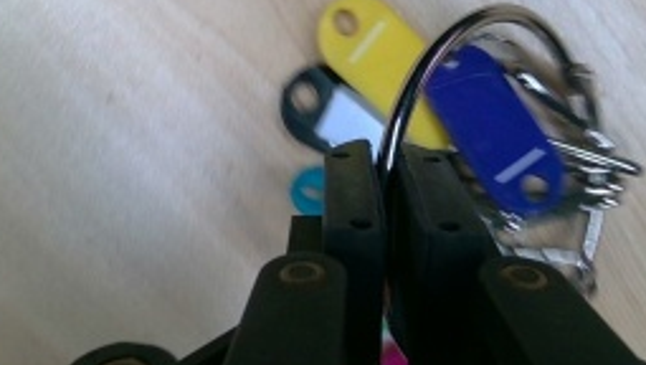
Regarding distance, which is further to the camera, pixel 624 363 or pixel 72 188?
pixel 72 188

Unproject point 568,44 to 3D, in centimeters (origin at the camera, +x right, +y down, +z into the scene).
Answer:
(6.6, -3.7, 14.4)

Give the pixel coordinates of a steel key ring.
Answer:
(462, 36)

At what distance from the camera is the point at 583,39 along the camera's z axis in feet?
0.473

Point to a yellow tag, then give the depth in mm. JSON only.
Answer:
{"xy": [373, 46], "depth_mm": 136}

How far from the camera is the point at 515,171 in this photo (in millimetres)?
124

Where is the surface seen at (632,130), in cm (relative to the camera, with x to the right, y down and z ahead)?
(8.7, -1.5, 15.3)

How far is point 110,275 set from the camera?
0.512ft

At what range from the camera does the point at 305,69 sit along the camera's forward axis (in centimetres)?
14.2

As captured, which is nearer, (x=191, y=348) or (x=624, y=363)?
(x=624, y=363)

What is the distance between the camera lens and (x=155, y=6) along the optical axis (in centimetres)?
13.6

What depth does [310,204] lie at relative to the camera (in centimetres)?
15.2

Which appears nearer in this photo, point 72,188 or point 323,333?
point 323,333

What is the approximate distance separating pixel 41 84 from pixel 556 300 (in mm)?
130

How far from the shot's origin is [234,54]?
0.141 m

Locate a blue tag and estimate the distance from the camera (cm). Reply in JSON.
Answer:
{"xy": [490, 125], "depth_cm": 12.2}

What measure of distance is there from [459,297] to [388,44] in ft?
0.249

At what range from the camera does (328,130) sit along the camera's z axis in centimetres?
14.6

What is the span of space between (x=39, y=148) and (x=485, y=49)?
11.8 centimetres

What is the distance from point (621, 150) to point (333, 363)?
0.430 ft
